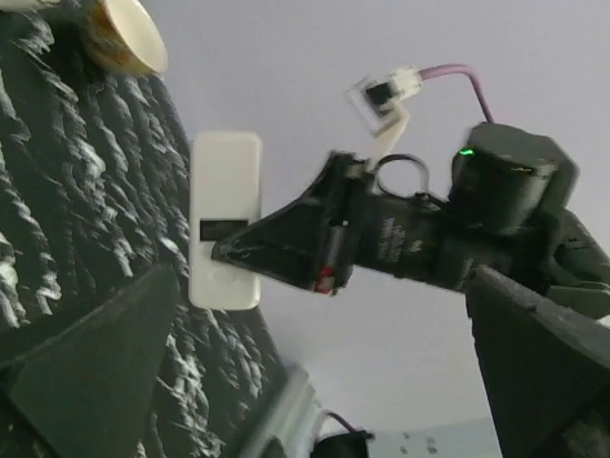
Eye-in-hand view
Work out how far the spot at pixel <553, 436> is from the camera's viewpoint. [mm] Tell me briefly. About 92 millimetres from the camera.
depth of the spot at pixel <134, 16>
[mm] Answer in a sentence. The camera is 645 millimetres from the spot at pixel <134, 16>.
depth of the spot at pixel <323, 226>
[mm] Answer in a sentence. It's about 346 millimetres away.
